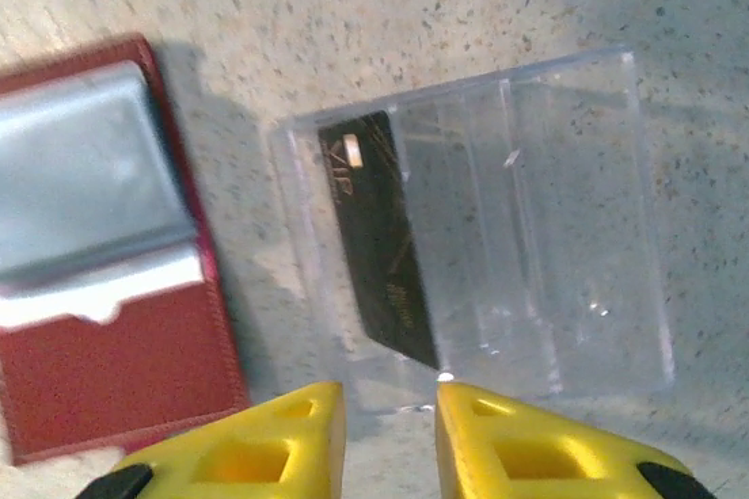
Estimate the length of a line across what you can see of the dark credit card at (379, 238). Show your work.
Real span ≈ 8.4 cm
Edge pixels: (352, 119), (406, 356)
Apparent span = √((406 - 352)² + (356 - 119)²) = 243 px
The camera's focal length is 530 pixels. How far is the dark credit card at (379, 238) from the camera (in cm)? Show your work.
Distance from the camera = focal length × real span / apparent span = 530 × 8.4 / 243 = 18.3 cm
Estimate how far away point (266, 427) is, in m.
0.072
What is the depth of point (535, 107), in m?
0.208
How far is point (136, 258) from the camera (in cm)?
21.3
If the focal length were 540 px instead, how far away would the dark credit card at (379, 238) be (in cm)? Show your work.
Distance from the camera = focal length × real span / apparent span = 540 × 8.4 / 243 = 18.7 cm
